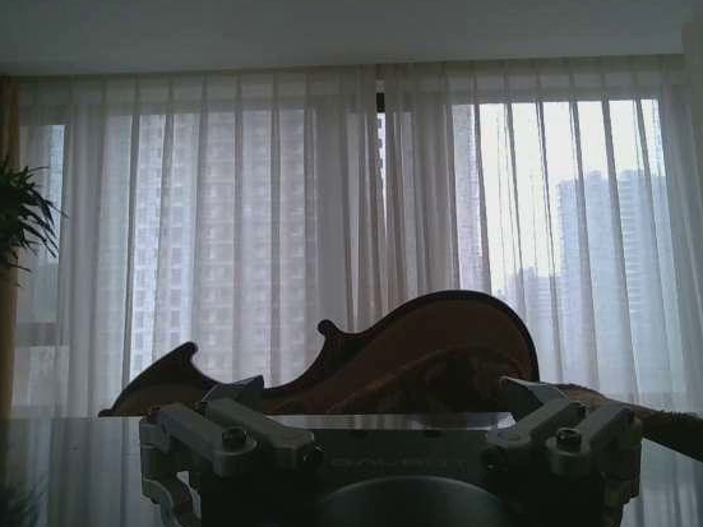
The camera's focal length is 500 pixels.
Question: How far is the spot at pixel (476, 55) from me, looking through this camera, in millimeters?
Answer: Approximately 2459mm

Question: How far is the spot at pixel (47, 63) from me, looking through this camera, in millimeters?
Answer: Approximately 2493mm

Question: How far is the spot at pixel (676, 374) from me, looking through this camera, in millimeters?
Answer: Approximately 2451mm

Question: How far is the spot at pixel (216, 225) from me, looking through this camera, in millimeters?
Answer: Approximately 2646mm

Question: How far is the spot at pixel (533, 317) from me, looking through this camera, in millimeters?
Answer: Approximately 2515mm

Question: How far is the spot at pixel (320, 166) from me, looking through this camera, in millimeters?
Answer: Approximately 2674mm

